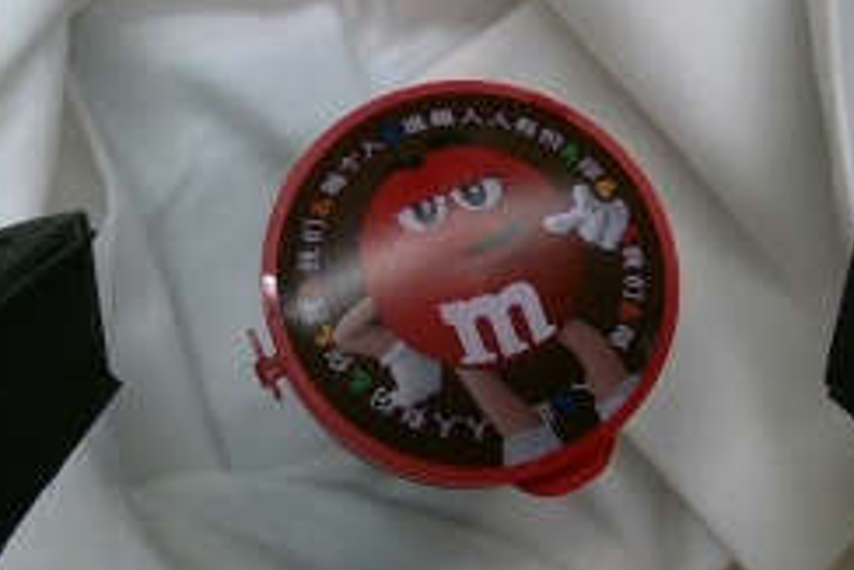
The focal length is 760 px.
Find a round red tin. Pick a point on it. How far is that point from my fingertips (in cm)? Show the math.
Where the fingertips would meet: at (481, 255), depth: about 11.2 cm
Round red tin: at (470, 246), depth: about 11.6 cm
Forward = object depth - fingertip depth = 11.6 - 11.2 = 0.4 cm
Right of the fingertips: about -0.1 cm
Down from the fingertips: about -0.1 cm
Distance = sqrt(forward^2 + right^2 + down^2) = sqrt(0.4^2 + (-0.1)^2 + (-0.1)^2) = 0.4 cm
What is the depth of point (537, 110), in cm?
12.6
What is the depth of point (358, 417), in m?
0.110
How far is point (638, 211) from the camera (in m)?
0.120
